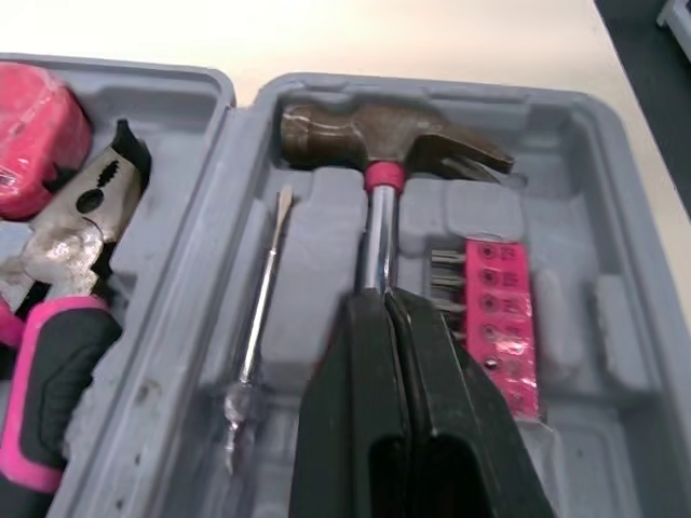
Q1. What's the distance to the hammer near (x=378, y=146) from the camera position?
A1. 132mm

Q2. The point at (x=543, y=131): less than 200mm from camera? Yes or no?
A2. yes

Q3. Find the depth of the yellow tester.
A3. not in view

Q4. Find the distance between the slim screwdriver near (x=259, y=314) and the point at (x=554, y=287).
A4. 76mm

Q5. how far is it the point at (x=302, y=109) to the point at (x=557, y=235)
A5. 89mm

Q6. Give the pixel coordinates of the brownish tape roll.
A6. not visible

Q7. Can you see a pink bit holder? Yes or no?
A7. yes

